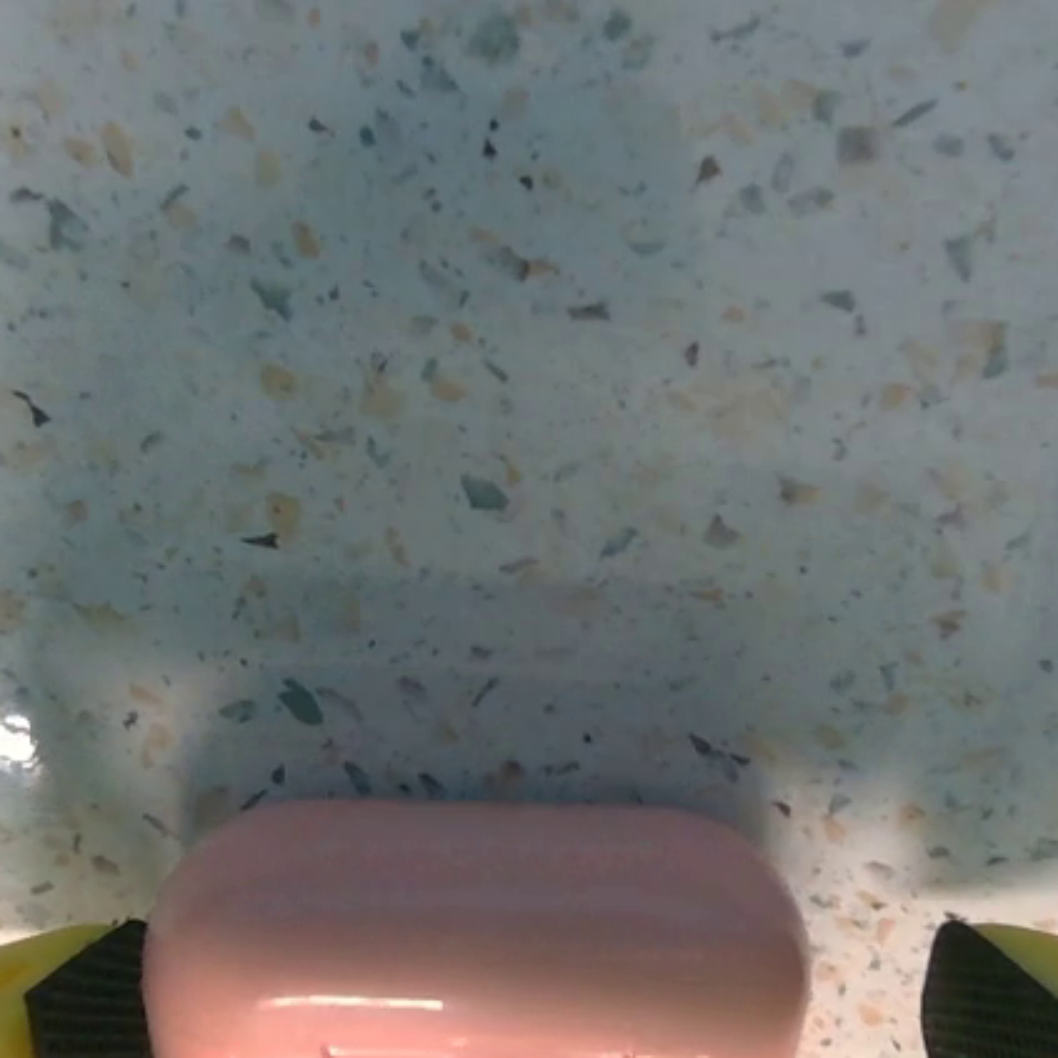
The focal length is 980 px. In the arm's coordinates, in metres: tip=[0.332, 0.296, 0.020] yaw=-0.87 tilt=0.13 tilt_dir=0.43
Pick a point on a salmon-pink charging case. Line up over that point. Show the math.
Salmon-pink charging case: at (471, 1004)
Where the gripper would land: (538, 974)
Offset right in the image: about -0.006 m
Offset up in the image: about 0.007 m, after correcting for the viewing angle (in raw pixels, the point is below the landing spot)
Image right, in the arm's axes = (cos(yaw), sin(yaw)) = (cos(-0.87), sin(-0.87)) = (0.645, -0.764)
Image up, in the arm's axes = (-sin(yaw), cos(yaw)) = (0.764, 0.645)
Move = offset right * image right + offset up * image up = -0.006 * (0.645, -0.764) + 0.007 * (0.764, 0.645) = (0.001, 0.009) m
Target = tip + move = (0.332, 0.296) + (0.001, 0.009) = (0.333, 0.305) m
Length of the move = sqrt(0.001^2 + 0.009^2) = 0.009 m
Lined up to begin with (within 0.02 m)? 0.009 < 0.02, so yes
